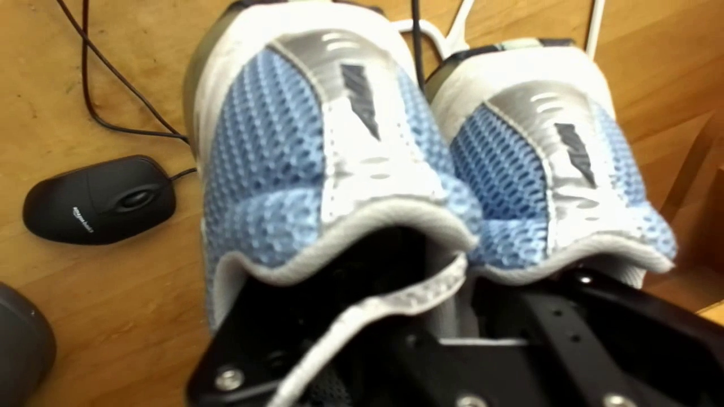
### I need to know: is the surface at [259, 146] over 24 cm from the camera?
no

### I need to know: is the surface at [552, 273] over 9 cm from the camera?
yes

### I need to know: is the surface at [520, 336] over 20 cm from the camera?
no

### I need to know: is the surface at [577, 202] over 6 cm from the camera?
yes

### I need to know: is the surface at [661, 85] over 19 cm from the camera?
yes

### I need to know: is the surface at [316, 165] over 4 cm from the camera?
yes

